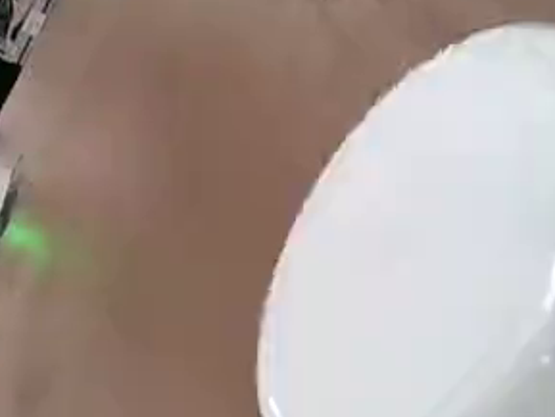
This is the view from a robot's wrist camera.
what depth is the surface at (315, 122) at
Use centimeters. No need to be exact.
About 42 cm from the camera.
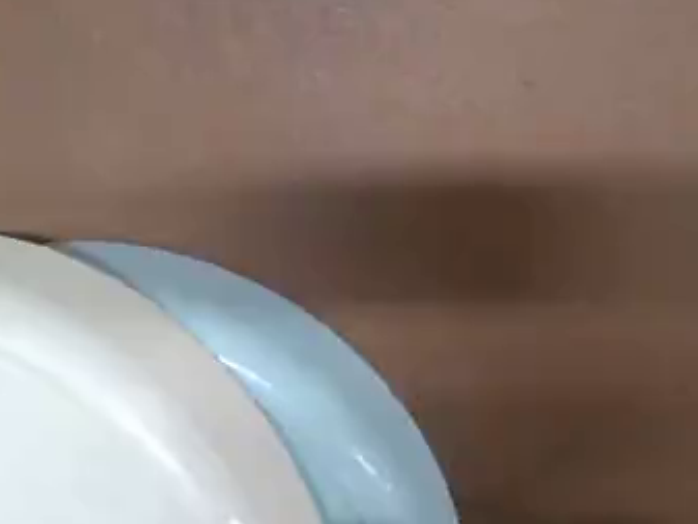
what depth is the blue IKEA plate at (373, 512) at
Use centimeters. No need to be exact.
About 17 cm from the camera.
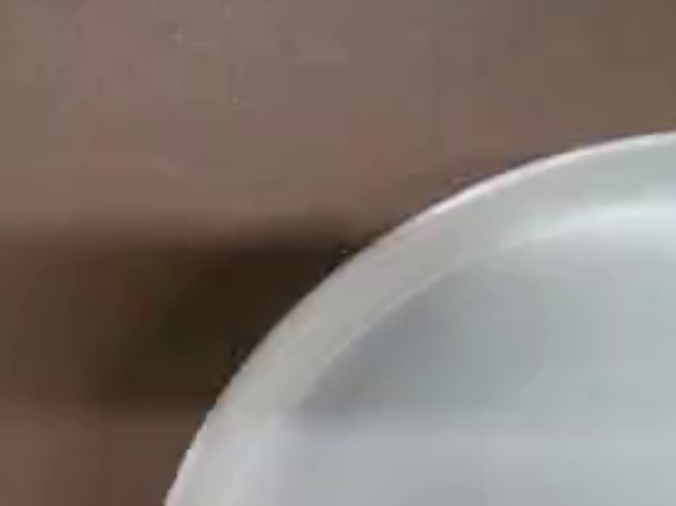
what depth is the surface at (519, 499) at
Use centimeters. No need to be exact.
About 16 cm from the camera.
